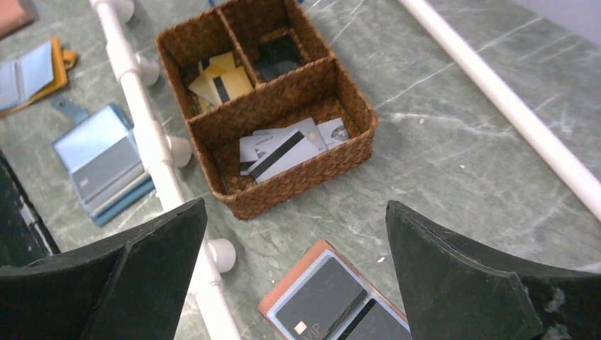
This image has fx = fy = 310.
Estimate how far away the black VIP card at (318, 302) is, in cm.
31.0
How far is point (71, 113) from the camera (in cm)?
45.0
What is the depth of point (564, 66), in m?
0.414
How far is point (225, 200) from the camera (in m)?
0.304
